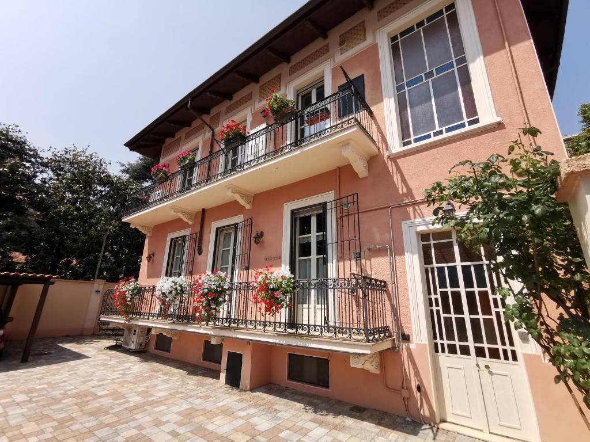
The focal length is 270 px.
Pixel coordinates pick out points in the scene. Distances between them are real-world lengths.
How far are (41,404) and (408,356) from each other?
5937 millimetres

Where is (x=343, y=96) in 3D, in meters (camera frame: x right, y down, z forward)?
(1.06, -2.71, 5.76)

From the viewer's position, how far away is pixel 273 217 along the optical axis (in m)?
6.41

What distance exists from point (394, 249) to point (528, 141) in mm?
2476

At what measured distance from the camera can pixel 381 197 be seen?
195 inches

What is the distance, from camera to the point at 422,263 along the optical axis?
438 centimetres

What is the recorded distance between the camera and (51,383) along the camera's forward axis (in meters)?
5.38

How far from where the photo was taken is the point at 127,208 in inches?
408

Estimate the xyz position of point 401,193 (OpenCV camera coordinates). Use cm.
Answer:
(191, -50, 474)

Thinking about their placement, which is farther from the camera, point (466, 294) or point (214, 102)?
point (214, 102)

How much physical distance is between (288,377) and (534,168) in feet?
17.2

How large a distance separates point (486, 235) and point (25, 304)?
51.0 ft

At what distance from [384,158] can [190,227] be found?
6286 mm

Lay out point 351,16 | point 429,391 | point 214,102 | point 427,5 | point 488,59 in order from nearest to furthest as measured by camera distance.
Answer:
1. point 429,391
2. point 488,59
3. point 427,5
4. point 351,16
5. point 214,102

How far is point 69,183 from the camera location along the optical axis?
581 inches

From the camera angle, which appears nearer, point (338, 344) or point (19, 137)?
point (338, 344)

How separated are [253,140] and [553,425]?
7431mm

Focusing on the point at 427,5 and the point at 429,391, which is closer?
the point at 429,391

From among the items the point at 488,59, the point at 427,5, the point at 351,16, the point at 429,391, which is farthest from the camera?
the point at 351,16

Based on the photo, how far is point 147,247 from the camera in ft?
32.9

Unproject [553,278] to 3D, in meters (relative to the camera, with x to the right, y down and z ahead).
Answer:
(2.31, 0.51, 2.37)

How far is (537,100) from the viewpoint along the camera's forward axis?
4.00m

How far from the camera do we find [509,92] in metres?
4.27
